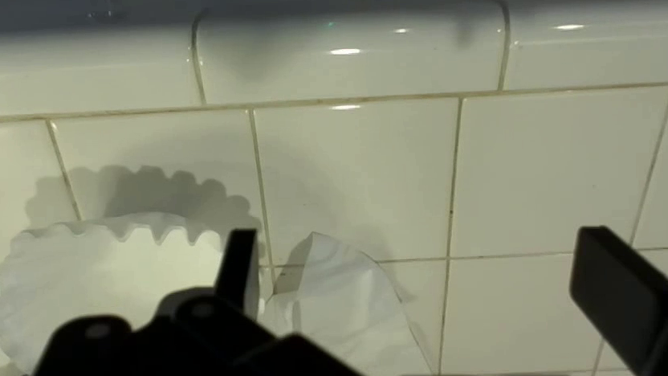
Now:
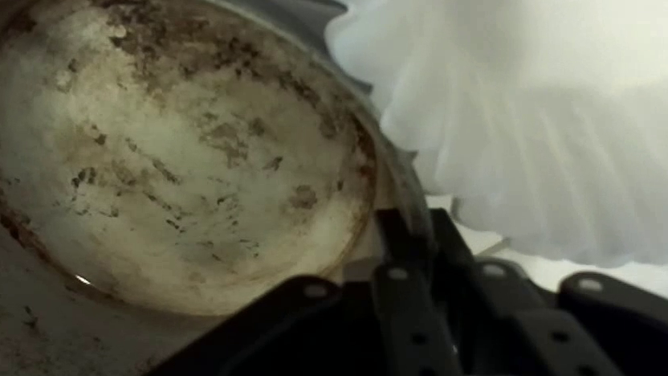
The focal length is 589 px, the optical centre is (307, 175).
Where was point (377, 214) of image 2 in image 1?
moved
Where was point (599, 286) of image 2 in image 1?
on the gripper
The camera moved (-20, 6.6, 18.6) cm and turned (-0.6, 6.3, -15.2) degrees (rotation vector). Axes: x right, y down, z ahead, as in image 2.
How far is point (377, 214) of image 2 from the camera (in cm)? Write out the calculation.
In image 1: it moved, so can't triangulate
Depth by eye ≈ 16.4 cm
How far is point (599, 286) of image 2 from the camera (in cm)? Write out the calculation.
In image 1: it moves with the camera, so can't triangulate
Depth by eye ≈ 11.9 cm
